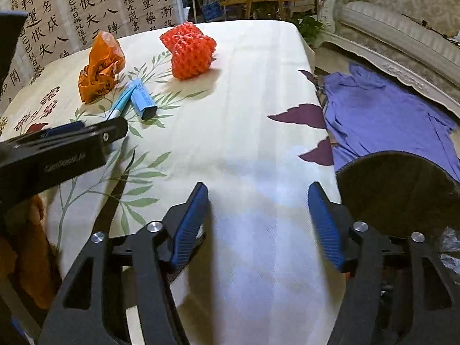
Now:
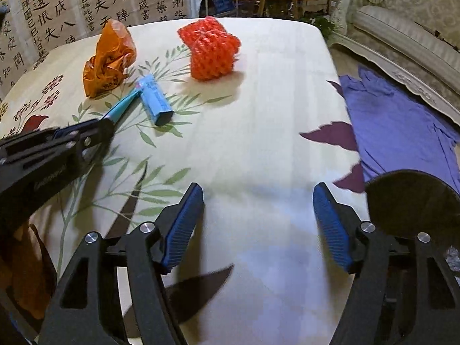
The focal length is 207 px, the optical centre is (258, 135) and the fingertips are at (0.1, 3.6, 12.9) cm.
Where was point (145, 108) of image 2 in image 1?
[133, 107]
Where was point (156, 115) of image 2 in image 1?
[142, 110]
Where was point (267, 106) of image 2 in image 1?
[241, 96]
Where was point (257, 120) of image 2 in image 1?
[231, 108]
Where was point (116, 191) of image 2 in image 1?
[107, 177]
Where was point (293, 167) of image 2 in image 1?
[261, 145]
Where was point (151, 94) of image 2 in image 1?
[138, 94]
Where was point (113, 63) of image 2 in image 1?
[105, 70]
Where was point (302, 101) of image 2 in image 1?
[273, 89]
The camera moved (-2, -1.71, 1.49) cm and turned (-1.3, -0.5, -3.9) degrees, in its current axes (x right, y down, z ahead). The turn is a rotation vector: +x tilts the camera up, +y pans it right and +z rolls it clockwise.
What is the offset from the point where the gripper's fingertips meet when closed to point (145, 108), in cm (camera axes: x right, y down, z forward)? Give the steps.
Match in image 1: (133, 107)
Lens distortion: too large to triangulate
Depth by eye ≈ 17.0 cm
Right of the camera ≈ -10.6 cm
Down from the camera ≈ -2.5 cm
Offset = (right, down, depth) − fingertips = (-10.6, -2.5, 17.0) − (0.1, 3.6, 12.9) = (-10.7, -6.1, 4.1) cm
Between the fingers? no
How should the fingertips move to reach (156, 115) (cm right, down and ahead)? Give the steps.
Match in image 1: (142, 110)
Lens distortion: too large to triangulate
Depth by eye ≈ 14.8 cm
Right of the camera ≈ -8.0 cm
Down from the camera ≈ -1.6 cm
Offset = (right, down, depth) − fingertips = (-8.0, -1.6, 14.8) − (0.1, 3.6, 12.9) = (-8.1, -5.2, 1.9) cm
Between the fingers? no
